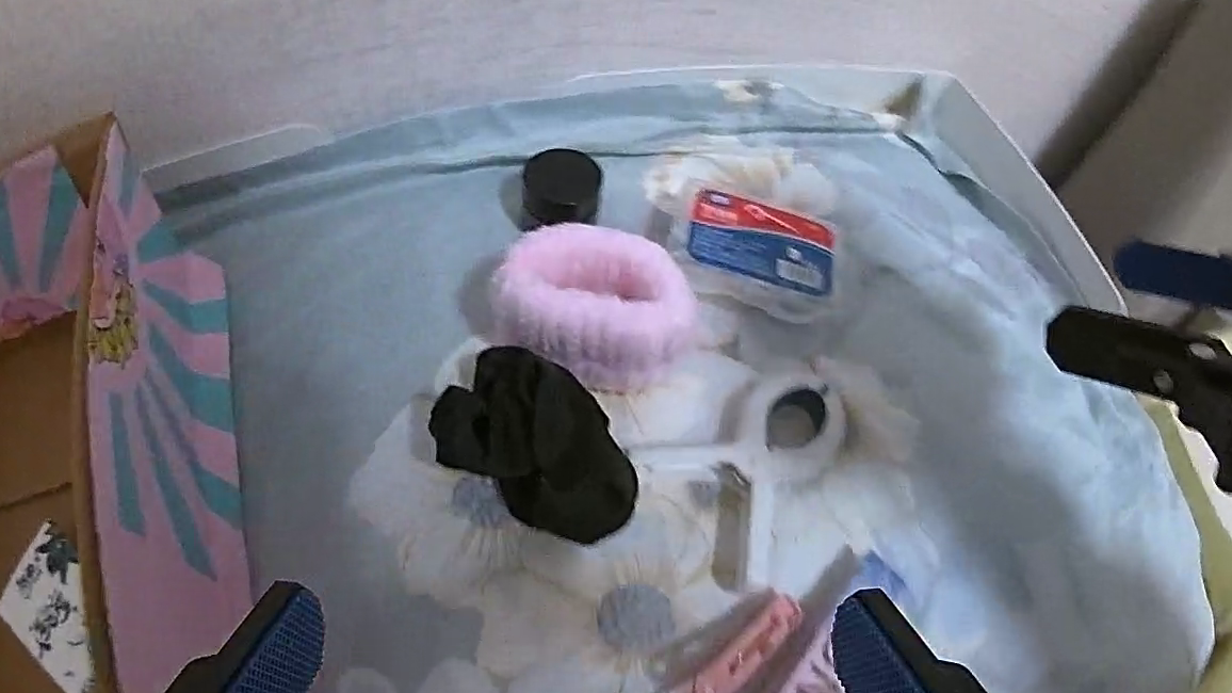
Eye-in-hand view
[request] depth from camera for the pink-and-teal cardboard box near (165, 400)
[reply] Somewhere near 17.9 cm.
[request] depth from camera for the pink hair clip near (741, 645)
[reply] Somewhere near 22.0 cm.
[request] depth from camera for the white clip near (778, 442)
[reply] Somewhere near 25.8 cm.
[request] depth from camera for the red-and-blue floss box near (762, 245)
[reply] Somewhere near 28.6 cm.
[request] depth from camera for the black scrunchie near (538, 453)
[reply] Somewhere near 20.5 cm.
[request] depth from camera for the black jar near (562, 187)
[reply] Somewhere near 27.9 cm.
